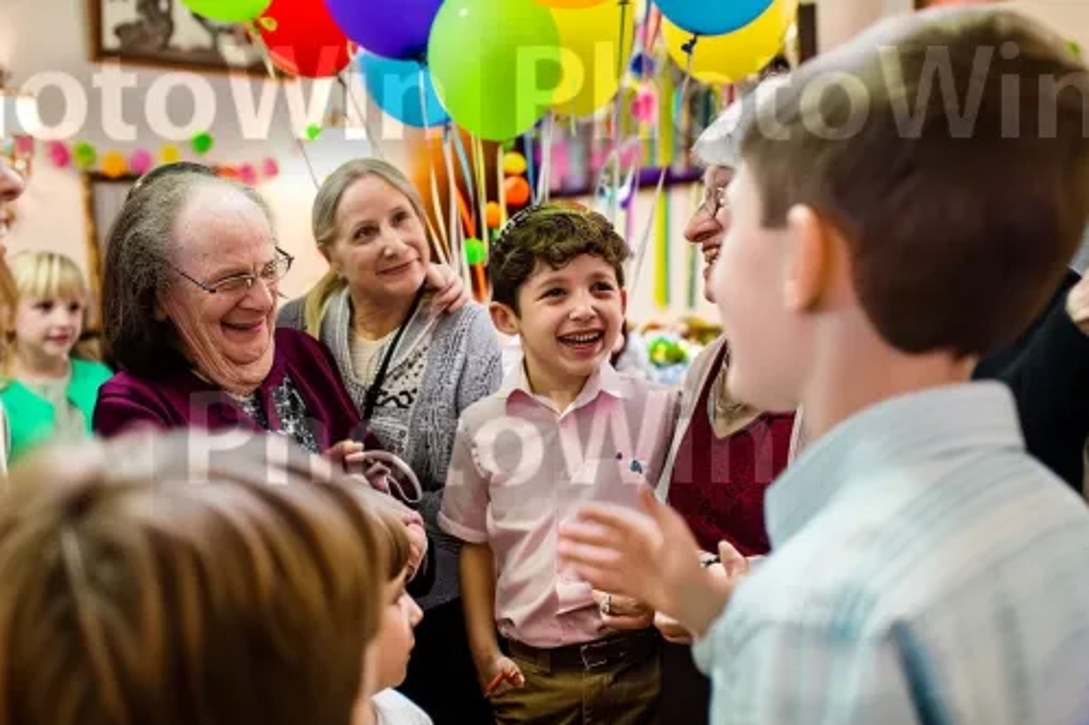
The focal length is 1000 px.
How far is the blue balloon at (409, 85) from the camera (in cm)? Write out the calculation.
Edge pixels: (359, 53), (450, 121)
True size ≈ 29.3 cm
Size in the image = √((450 - 359)² + (121 - 53)²) = 114 px
Depth = focal length · true size / size in the image = 1000 · 29.3 / 114 = 257.0 cm
